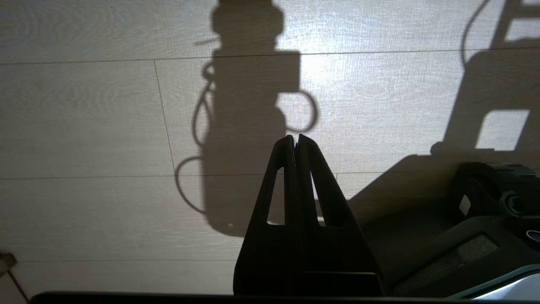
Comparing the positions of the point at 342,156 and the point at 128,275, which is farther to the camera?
the point at 128,275

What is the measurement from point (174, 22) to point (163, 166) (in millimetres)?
236

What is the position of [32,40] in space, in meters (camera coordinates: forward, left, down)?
(0.411, 0.358, -0.172)

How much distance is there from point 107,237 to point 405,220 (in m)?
0.576

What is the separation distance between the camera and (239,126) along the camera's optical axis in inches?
17.86

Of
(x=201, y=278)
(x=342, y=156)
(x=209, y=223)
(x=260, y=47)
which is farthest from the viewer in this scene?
(x=201, y=278)

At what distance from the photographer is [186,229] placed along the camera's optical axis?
0.540 metres

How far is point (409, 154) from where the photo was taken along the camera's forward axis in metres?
0.465

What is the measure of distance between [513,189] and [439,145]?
0.122 m

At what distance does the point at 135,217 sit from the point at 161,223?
5.2 centimetres

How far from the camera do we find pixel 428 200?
496 millimetres

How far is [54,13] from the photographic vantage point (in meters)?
0.395

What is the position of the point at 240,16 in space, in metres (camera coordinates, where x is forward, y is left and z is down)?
(0.390, 0.044, -0.196)

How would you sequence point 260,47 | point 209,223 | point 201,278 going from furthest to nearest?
1. point 201,278
2. point 209,223
3. point 260,47

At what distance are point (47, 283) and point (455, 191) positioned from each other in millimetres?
867

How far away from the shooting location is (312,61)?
1.350 feet

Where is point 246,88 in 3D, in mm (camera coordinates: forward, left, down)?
(429, 38, -103)

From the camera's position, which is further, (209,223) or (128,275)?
(128,275)

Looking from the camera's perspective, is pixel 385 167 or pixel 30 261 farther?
pixel 30 261

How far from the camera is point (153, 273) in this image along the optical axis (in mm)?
592

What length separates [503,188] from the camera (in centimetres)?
36.7

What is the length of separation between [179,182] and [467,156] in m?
0.504

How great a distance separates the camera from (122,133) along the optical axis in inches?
18.28
